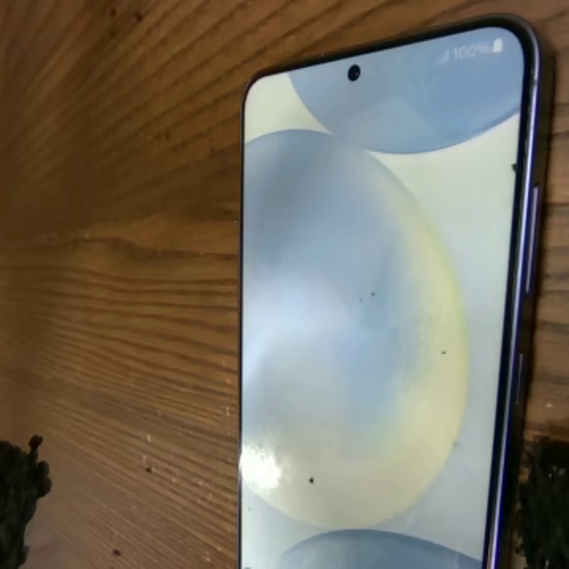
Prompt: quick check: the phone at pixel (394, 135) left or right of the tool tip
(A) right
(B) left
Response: A

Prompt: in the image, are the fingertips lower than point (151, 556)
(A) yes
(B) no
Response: B

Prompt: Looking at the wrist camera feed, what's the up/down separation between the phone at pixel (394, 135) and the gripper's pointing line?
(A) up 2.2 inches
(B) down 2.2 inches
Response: A

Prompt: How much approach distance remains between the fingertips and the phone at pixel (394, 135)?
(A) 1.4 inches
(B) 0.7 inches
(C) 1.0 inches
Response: A

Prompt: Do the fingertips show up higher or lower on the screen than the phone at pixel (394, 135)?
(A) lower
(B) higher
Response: A

